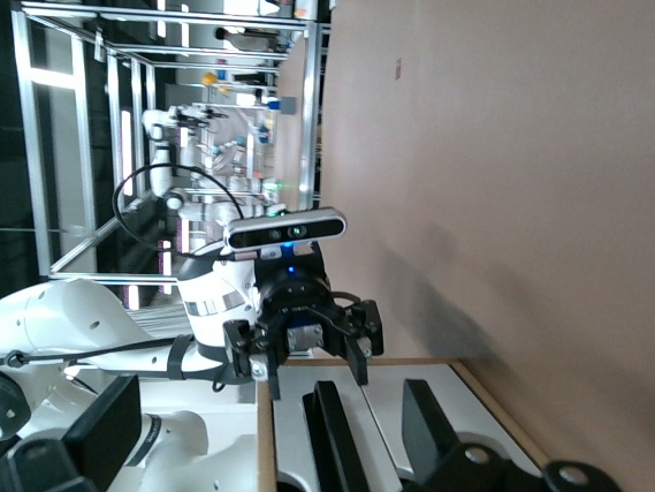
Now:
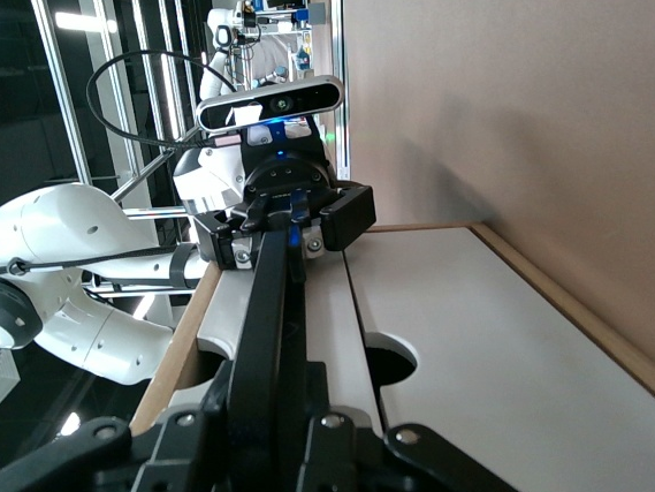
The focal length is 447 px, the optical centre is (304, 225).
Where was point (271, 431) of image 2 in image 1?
moved
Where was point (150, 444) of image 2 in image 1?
on the gripper
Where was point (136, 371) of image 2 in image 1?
hidden
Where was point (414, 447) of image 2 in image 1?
on the gripper
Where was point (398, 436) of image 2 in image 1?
on the gripper
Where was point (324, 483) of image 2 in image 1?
on the gripper
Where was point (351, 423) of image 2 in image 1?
on the gripper
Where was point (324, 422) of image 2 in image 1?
on the gripper
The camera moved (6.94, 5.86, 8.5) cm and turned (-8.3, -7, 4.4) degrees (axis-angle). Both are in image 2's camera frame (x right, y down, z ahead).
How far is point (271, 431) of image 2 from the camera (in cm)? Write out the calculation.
Same point in image 1: it moved, so can't triangulate
Estimated depth ≈ 11.4 cm
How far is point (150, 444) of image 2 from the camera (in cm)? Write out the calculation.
Same point in image 1: it moves with the camera, so can't triangulate
Estimated depth ≈ 11.5 cm
